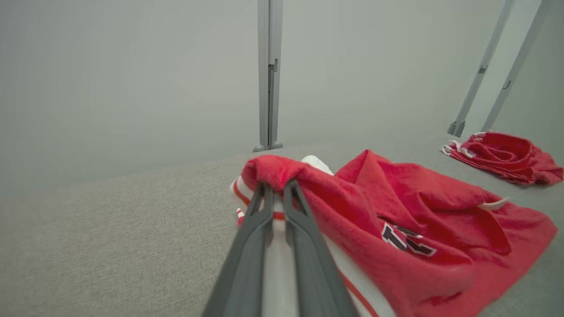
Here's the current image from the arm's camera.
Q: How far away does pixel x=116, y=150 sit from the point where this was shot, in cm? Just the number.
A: 55.7
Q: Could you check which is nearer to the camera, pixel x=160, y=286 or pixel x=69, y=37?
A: pixel x=160, y=286
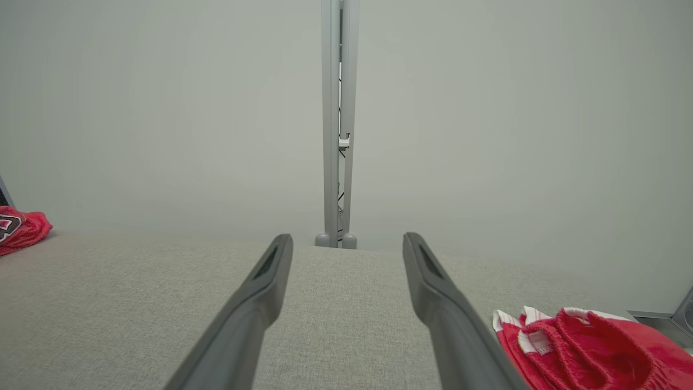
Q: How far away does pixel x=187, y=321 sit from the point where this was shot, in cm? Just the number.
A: 26.6
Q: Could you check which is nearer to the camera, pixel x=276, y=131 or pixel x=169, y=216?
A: pixel x=276, y=131
